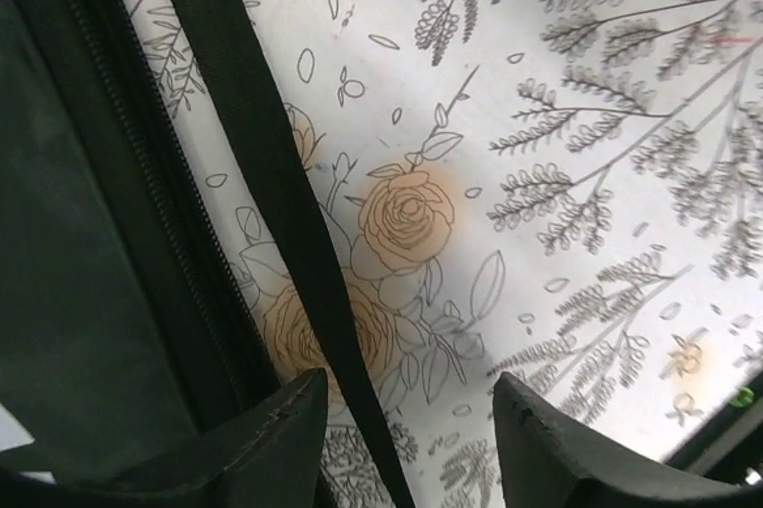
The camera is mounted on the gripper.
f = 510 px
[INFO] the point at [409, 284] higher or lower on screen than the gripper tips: higher
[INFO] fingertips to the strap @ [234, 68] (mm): 98
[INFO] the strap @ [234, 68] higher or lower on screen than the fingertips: higher
